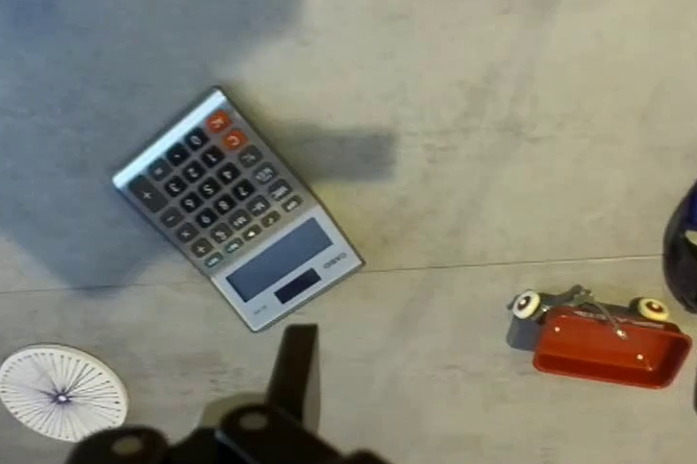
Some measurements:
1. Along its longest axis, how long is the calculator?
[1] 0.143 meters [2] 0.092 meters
[1]
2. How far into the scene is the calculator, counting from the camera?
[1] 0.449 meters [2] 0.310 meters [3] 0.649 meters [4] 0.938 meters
[1]
